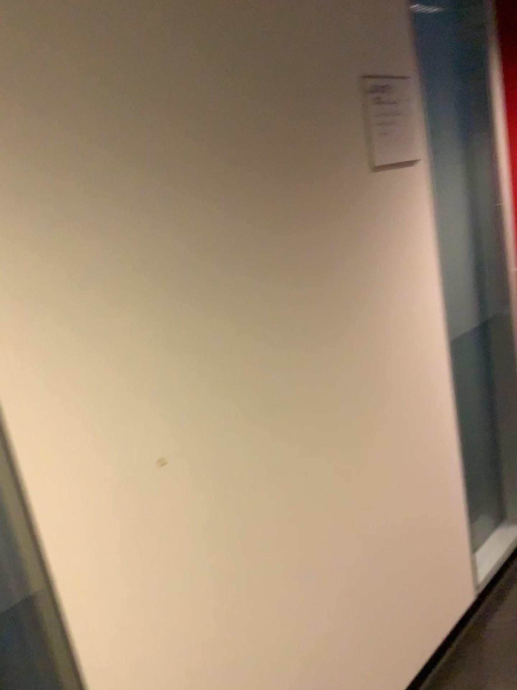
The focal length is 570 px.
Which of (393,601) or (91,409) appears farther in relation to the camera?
(393,601)

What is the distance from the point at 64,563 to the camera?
89cm

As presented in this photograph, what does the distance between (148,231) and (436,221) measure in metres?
1.03

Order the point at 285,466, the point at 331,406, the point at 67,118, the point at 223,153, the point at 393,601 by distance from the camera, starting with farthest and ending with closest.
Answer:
the point at 393,601 > the point at 331,406 > the point at 285,466 > the point at 223,153 > the point at 67,118

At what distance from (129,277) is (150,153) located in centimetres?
22

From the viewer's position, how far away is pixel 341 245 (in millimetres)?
1323

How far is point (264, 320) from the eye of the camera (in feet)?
3.82

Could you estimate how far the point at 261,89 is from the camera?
3.70 ft

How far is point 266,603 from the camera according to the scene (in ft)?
3.94

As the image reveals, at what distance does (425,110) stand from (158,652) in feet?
4.74

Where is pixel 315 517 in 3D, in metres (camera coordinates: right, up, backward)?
(0.13, -0.41, -1.29)

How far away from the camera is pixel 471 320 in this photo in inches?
74.1

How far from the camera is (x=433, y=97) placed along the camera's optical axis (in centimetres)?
161

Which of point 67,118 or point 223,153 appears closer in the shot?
point 67,118

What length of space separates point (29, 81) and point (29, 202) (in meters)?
0.18

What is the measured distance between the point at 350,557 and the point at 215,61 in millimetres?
1136

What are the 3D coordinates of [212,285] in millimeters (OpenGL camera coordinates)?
(-83, 97, -1071)

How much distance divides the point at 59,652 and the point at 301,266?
101 cm

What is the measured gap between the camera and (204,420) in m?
1.07

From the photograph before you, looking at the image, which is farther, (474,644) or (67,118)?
(474,644)

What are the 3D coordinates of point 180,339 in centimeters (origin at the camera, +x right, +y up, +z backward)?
(-14, 0, -102)

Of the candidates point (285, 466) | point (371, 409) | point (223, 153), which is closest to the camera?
point (223, 153)

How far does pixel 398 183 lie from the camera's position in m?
1.47
